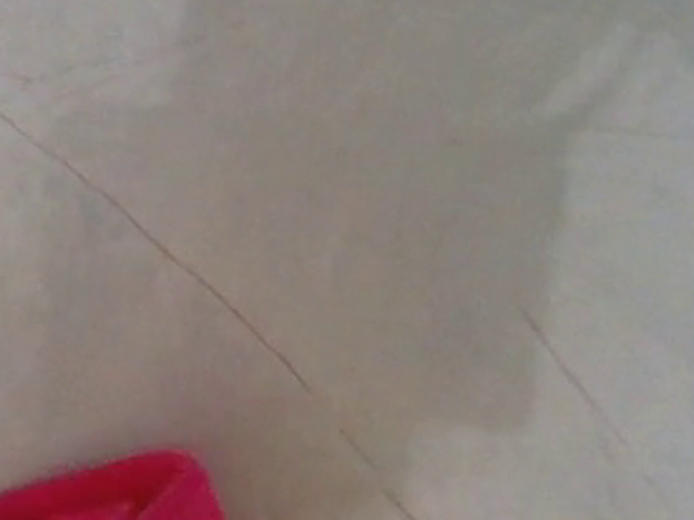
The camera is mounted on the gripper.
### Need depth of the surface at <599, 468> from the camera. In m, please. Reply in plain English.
That's 0.103 m.

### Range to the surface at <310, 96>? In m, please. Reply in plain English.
About 0.089 m.

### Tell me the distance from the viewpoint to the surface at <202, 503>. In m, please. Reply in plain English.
I'd say 0.099 m.

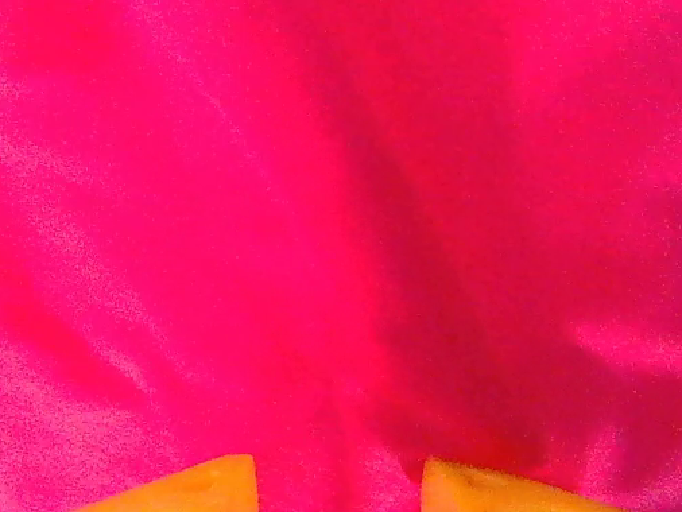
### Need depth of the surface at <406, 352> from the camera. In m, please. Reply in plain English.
That's 0.089 m.

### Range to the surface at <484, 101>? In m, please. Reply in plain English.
About 0.075 m.

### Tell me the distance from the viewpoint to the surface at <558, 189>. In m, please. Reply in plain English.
I'd say 0.074 m.

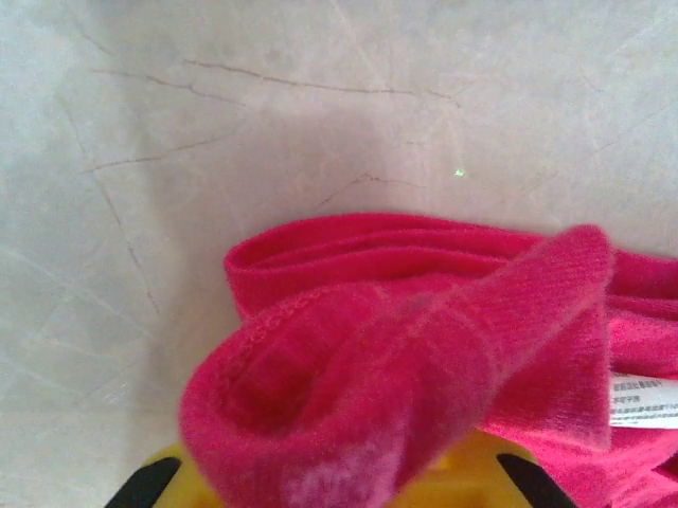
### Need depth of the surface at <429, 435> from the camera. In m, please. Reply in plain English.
That's 0.064 m.

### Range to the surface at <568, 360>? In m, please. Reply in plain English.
About 0.080 m.

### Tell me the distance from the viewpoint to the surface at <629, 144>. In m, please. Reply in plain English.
I'd say 0.088 m.

